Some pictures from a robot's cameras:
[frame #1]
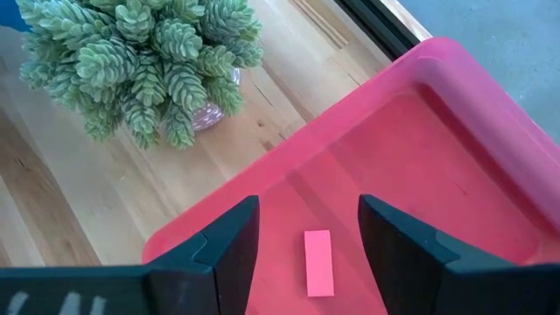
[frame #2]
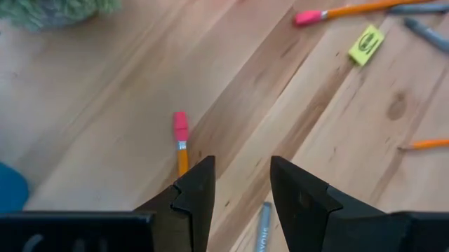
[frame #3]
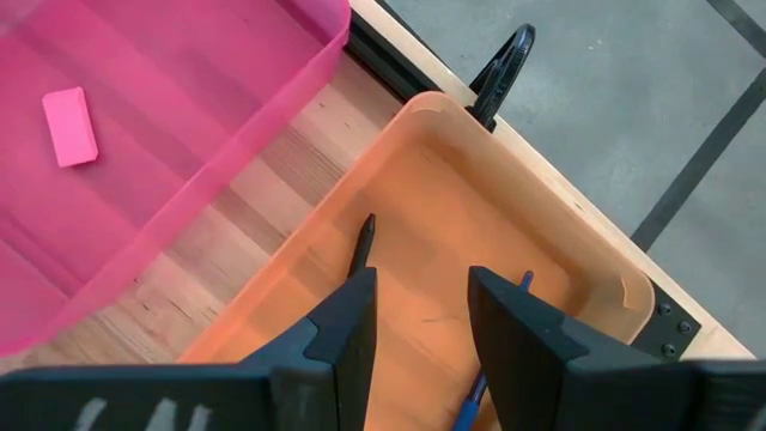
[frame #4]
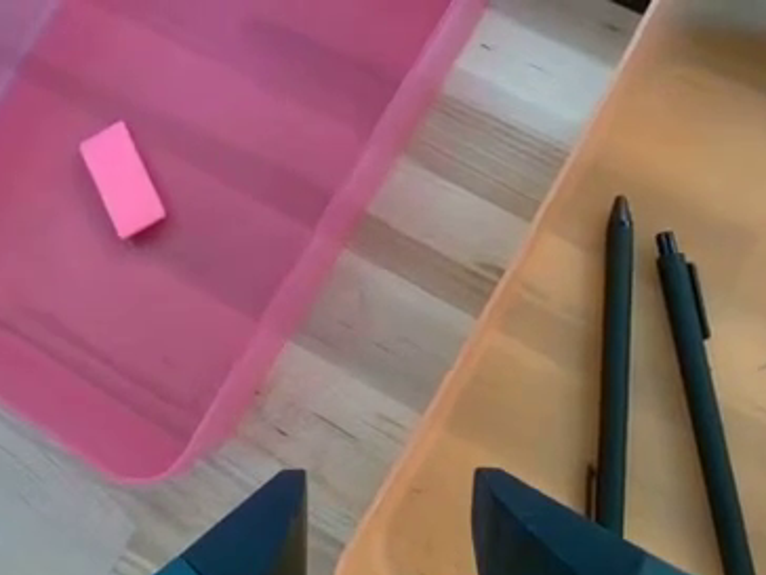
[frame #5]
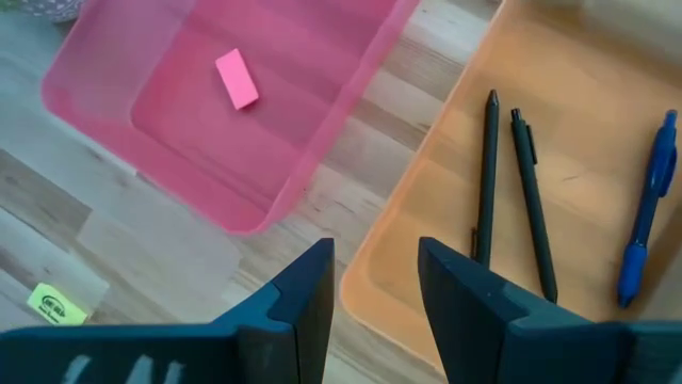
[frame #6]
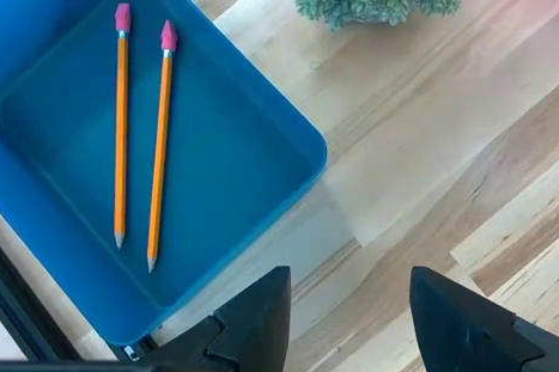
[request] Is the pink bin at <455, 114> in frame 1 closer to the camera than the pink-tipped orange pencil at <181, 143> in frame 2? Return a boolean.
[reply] False
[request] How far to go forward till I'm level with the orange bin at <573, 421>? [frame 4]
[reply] 5.8 inches.
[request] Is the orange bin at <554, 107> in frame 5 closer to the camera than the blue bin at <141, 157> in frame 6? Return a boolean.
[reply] True
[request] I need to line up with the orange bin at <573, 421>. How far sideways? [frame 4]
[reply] Right 3.3 inches.
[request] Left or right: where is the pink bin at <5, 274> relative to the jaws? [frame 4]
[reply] Left.
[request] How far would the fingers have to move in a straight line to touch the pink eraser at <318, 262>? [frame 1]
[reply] 5.5 inches.
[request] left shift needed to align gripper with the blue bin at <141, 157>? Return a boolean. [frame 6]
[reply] True
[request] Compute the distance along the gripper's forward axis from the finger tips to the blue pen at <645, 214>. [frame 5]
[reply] 4.9 inches.
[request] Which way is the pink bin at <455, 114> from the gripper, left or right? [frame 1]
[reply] Right.
